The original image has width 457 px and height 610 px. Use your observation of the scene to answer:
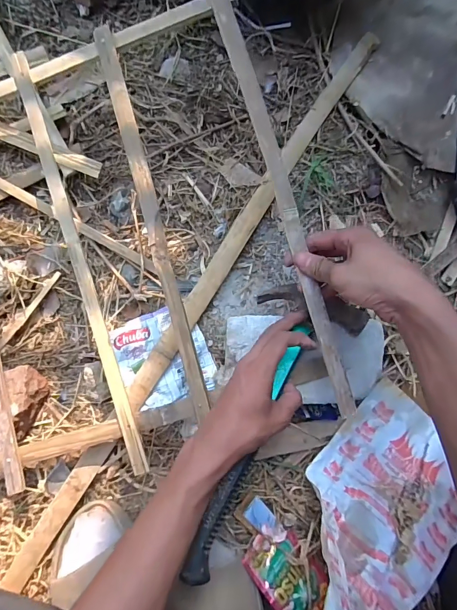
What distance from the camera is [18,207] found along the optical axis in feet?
1.609

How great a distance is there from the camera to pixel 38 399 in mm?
454

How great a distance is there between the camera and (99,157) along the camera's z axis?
509mm

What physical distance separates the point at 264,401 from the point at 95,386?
22.6 centimetres

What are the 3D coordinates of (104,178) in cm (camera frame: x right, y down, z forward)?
(-17.3, -17.7, 50.6)

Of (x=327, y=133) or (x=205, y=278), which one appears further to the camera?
(x=327, y=133)

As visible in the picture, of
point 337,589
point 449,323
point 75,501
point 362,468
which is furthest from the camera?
point 362,468

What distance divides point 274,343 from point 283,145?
312 mm

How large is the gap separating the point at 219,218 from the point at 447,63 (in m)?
0.447

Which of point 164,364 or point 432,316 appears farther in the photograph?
point 164,364

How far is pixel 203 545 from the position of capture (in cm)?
36.6

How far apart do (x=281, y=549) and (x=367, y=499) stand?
129 millimetres

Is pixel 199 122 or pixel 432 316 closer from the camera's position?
pixel 432 316

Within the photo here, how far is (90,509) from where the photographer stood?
0.461 metres

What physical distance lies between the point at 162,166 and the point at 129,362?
27.3 cm

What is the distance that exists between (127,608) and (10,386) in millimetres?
264

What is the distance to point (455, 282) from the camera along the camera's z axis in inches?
22.09

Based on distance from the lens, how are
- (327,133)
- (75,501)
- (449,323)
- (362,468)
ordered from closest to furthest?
(449,323)
(75,501)
(362,468)
(327,133)

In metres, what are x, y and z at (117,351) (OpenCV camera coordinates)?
(-0.143, 0.060, 0.476)

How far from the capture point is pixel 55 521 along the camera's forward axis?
1.437ft

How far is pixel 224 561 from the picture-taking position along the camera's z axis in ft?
1.426

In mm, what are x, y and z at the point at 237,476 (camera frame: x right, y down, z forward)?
(8, 176, 388)

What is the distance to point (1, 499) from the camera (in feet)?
1.474
